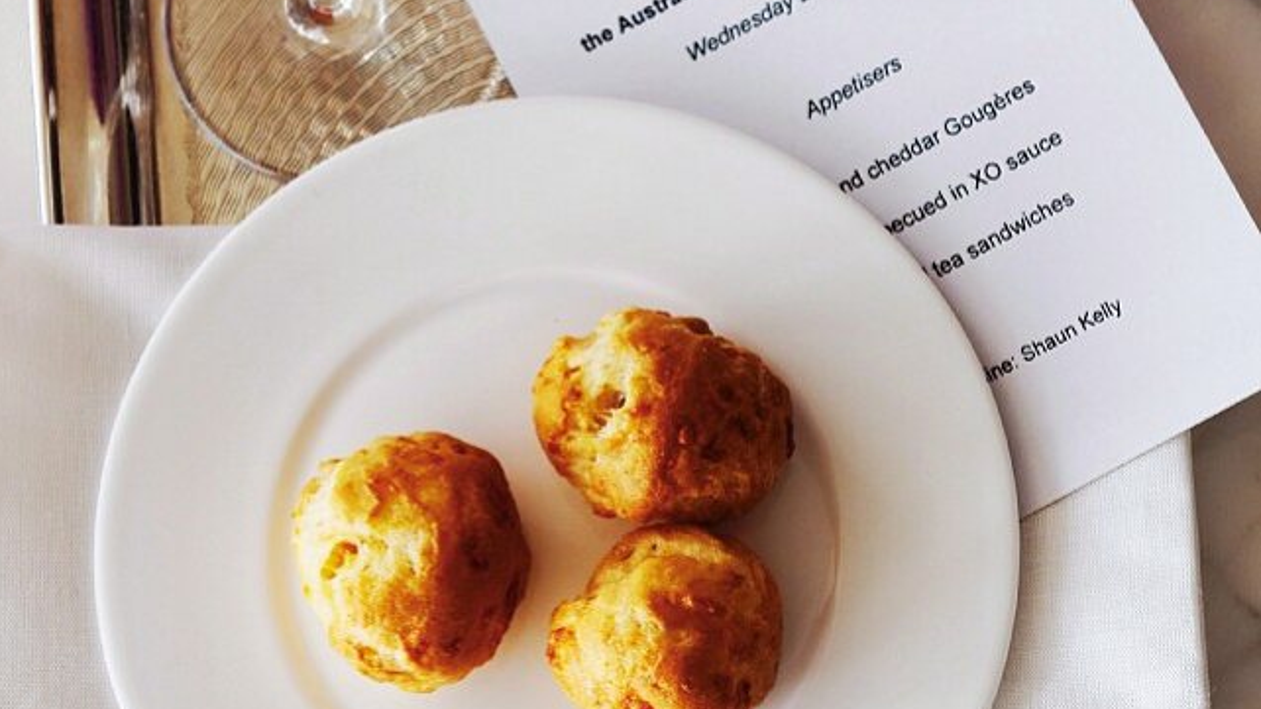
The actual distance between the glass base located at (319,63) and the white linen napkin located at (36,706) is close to 17.6 cm.
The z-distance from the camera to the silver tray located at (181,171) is 84.5 cm.
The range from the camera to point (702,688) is 76.0 cm.
